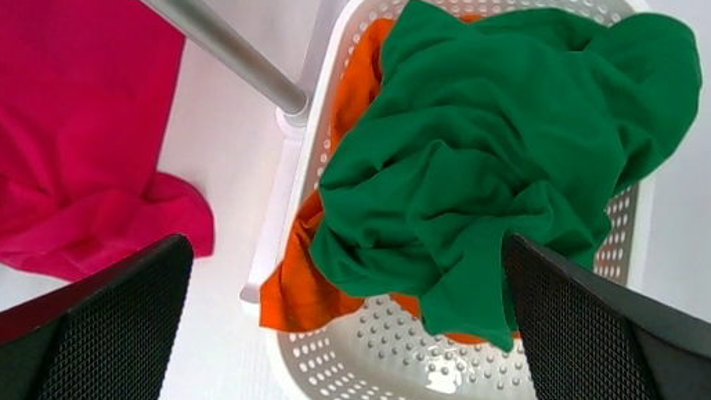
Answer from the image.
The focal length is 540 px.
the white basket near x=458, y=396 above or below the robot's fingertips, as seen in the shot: below
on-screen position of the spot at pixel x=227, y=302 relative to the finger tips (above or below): below
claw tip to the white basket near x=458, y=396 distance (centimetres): 31.1
